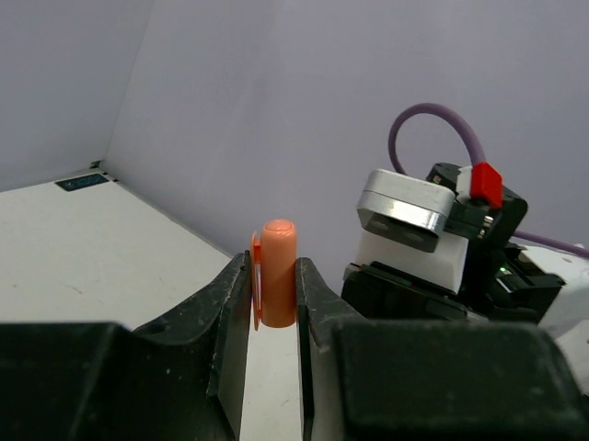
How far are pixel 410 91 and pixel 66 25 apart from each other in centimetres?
56.5

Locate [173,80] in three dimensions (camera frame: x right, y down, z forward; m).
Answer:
(-0.231, -0.290, 0.726)

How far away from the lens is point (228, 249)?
800mm

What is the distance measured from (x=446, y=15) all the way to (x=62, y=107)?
2.201 feet

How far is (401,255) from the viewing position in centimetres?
20.5

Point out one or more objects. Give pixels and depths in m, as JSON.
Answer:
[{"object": "short orange cap", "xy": [276, 271], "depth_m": 0.140}]

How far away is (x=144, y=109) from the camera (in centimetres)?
76.4

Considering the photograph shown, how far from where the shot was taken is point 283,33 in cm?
64.1

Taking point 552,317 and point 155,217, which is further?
point 155,217

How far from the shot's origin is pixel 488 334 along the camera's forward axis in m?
0.034

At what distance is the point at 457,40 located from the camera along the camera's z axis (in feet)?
1.857

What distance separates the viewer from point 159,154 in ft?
2.574

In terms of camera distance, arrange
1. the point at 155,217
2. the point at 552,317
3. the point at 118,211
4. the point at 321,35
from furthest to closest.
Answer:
the point at 155,217 → the point at 118,211 → the point at 321,35 → the point at 552,317

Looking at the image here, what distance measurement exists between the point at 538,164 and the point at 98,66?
2.587ft

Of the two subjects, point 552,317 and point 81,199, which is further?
point 81,199

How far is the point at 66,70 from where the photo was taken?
0.606m

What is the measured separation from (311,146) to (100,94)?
1.404 feet

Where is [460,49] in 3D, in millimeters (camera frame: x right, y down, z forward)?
(275, -278, 568)
